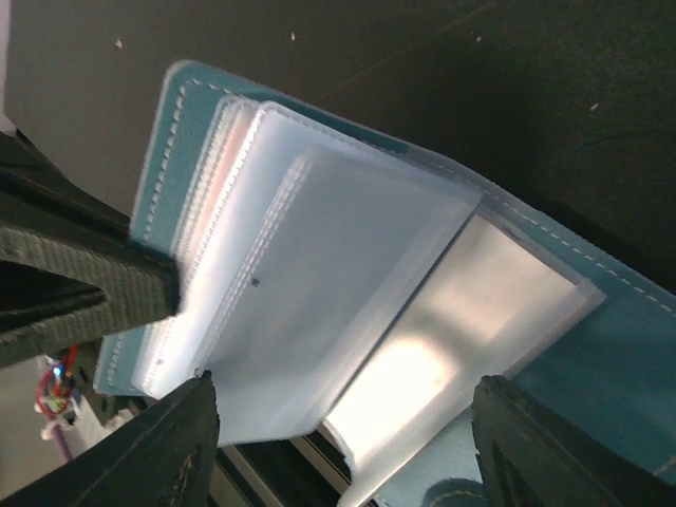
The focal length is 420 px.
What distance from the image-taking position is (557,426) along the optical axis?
6.7cm

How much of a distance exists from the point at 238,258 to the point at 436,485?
0.099m

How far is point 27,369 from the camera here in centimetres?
40.4

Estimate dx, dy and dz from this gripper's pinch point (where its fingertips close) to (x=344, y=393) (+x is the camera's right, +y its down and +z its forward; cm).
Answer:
(0.1, 1.5, 4.8)

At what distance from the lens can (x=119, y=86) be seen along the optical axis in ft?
0.847

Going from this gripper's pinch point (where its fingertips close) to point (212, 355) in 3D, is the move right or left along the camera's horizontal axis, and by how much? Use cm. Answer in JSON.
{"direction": "left", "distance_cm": 3.3}

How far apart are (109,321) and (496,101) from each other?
0.118 metres

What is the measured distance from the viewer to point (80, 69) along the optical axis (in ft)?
0.974

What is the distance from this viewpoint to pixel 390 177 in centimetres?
9.4

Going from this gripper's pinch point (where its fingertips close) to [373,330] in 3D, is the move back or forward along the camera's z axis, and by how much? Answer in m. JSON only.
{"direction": "forward", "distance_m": 0.032}

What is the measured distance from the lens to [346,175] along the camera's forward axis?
3.49 inches

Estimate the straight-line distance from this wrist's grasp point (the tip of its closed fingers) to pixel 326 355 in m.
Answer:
0.030

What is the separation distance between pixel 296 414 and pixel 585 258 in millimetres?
98

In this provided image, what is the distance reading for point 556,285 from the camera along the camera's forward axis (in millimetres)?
103

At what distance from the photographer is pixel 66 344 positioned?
0.104 metres

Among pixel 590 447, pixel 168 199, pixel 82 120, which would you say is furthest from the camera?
pixel 82 120

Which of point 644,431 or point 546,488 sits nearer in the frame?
point 546,488

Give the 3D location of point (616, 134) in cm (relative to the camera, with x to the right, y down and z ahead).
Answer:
(6.8, -2.9, 9.8)

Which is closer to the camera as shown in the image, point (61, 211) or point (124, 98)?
point (61, 211)

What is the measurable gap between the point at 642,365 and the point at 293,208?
3.53 inches

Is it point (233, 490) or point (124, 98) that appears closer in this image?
point (233, 490)

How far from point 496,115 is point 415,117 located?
0.026m

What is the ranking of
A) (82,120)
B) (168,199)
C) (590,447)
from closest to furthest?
(590,447) < (168,199) < (82,120)

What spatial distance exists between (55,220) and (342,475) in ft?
0.464

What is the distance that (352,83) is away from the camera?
0.146m

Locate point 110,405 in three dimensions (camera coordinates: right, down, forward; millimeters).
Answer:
(-144, 97, 264)

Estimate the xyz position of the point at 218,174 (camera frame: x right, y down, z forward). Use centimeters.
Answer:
(-2.4, -1.7, 8.7)
